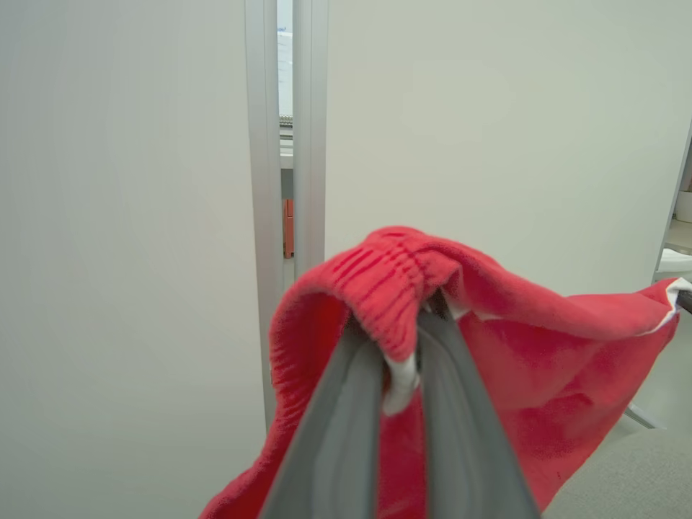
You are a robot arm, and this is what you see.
the grey metal frame strip at pixel <265, 167> to the spot at pixel <50, 463> dist - 40.0 cm
the grey metal frame strip at pixel <265, 167> z-depth - 40.9 cm
the pale wall at pixel <86, 215> z distance from camera - 36.3 cm
dist the pale wall at pixel <86, 215> to the spot at pixel <383, 76> - 35.4 cm
range the spot at pixel <308, 236> to the spot at pixel <72, 339> - 26.4 cm
camera-to-spot at pixel <195, 206> distance - 39.3 cm
